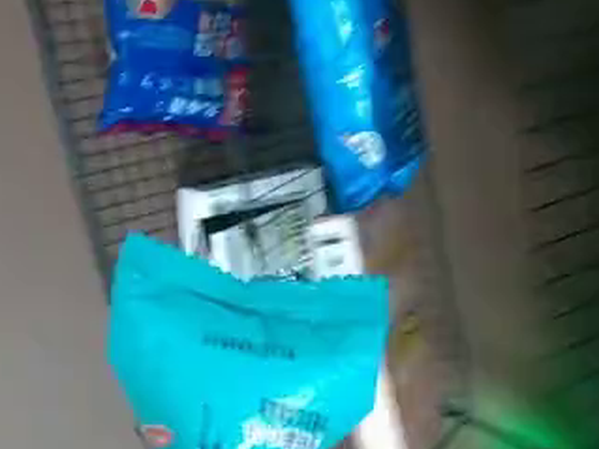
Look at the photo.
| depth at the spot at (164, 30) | 0.46 m. |
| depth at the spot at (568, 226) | 0.71 m. |
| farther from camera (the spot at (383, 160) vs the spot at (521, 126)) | The spot at (521, 126). |
